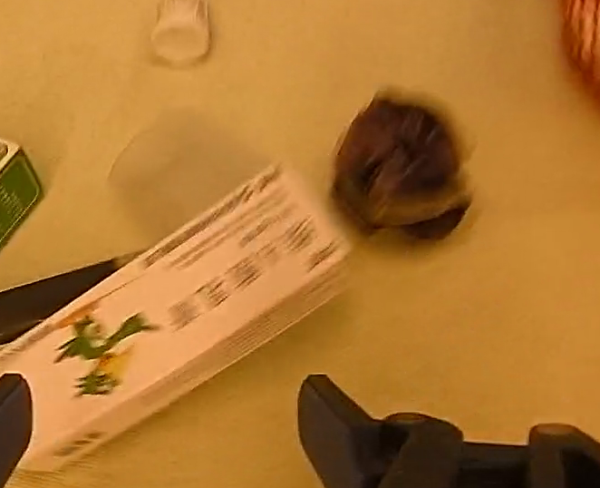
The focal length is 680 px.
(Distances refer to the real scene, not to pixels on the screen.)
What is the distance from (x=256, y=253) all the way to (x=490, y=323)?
0.355 ft

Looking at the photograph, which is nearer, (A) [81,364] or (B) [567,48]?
(A) [81,364]

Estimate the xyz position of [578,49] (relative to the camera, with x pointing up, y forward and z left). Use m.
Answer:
(0.096, 0.320, -0.146)

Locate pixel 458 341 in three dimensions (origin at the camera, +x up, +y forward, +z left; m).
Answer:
(-0.037, 0.255, -0.061)

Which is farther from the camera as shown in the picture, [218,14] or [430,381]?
[218,14]

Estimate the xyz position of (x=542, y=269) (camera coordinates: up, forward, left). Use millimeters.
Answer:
(-11, 272, -101)

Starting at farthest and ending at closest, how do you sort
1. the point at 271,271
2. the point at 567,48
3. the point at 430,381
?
the point at 567,48 > the point at 430,381 > the point at 271,271

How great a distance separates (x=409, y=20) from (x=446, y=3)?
0.029 metres

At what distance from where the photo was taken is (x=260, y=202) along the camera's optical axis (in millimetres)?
207

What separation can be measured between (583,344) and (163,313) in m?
0.166

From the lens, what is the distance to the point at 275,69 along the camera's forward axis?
32.6 centimetres

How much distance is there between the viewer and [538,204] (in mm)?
288

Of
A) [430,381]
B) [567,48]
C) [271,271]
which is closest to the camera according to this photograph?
[271,271]

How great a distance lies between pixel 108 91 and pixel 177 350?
6.61 inches

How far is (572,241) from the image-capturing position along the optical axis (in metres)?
0.279

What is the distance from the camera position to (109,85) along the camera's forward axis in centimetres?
31.8

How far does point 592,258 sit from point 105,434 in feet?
0.677

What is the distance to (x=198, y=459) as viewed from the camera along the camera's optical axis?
0.227 metres

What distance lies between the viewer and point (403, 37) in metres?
0.342

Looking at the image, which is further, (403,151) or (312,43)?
(312,43)

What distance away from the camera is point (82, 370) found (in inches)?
7.92

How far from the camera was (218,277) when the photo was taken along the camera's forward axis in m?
0.202

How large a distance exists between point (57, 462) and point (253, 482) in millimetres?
66
